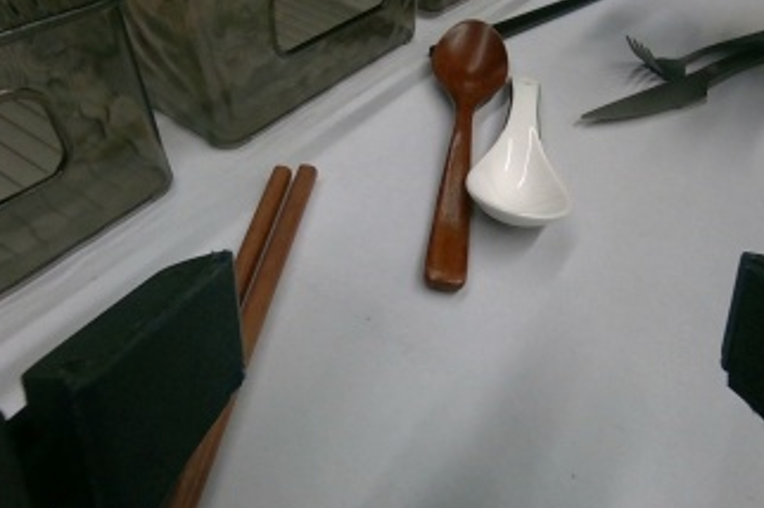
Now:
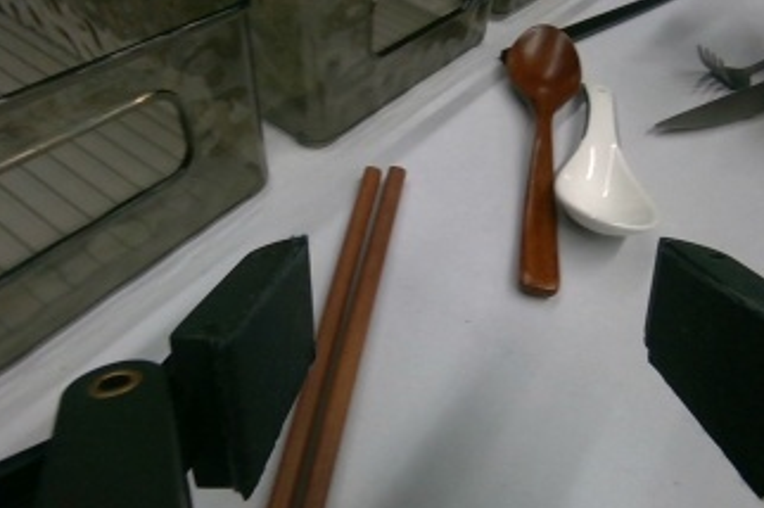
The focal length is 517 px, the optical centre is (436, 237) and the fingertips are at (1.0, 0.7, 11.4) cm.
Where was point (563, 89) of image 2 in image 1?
[490, 83]
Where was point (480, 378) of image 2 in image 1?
[375, 377]
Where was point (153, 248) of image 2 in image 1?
[39, 254]
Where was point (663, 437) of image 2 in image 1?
[562, 431]
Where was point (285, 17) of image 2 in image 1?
[178, 16]
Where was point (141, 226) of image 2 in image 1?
[26, 231]
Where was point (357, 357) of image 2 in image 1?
[245, 359]
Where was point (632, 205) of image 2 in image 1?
[546, 195]
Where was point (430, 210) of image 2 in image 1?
[341, 207]
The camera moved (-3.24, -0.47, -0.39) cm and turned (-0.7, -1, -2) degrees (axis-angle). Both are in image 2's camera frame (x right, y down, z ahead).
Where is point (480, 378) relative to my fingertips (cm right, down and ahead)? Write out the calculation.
In image 1: (375, 377)
Lens distortion: small
Corrected for the turn = (375, 377) rotated by (0.7, 1, 2) degrees = (380, 368)
Disparity in x = 380 − 480 = -100 px
Pixels from centre = 380 − 436 = -56 px
Depth = (focal length × move right − pixels from centre × move ahead) ÷ disparity = (517 × (-3.24) − (-56) × (-0.39)) ÷ (-100) = (-1675.08 − 21.84) ÷ (-100) = -1696.92 ÷ (-100) = 17.0 cm
Right of the camera = (x − centre x) × depth ÷ focal length = (480 − 436) × 17.0 ÷ 517 = 1.4 cm
Down from the camera = (y − centre y) × depth ÷ focal length = (378 − 237) × 17.0 ÷ 517 = 4.6 cm
From the fingertips = (right, down, depth) − fingertips = (1.4, 4.6, 17.0) − (1.0, 0.7, 11.4) = (0.4, 3.9, 5.6) cm
If I closed now, would that point be between the fingertips? no
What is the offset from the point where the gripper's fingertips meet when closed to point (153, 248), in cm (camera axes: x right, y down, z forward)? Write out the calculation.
In image 1: (39, 254)
Lens distortion: small
Corrected for the turn = (39, 254) rotated by (0.7, 1, 2) degrees = (53, 234)
Disparity in x = 53 − 153 = -100 px
Pixels from centre = 53 − 436 = -383 px
Depth = (focal length × move right − pixels from centre × move ahead) ÷ disparity = (517 × (-3.24) − (-383) × (-0.39)) ÷ (-100) = (-1675.08 − 149.37) ÷ (-100) = -1824.45 ÷ (-100) = 18.2 cm
Right of the camera = (x − centre x) × depth ÷ focal length = (153 − 436) × 18.2 ÷ 517 = -10.0 cm
Down from the camera = (y − centre y) × depth ÷ focal length = (248 − 237) × 18.2 ÷ 517 = 0.4 cm
From the fingertips = (right, down, depth) − fingertips = (-10.0, 0.4, 18.2) − (1.0, 0.7, 11.4) = (-11.0, -0.3, 6.8) cm
If I closed now, would that point be between the fingertips? no
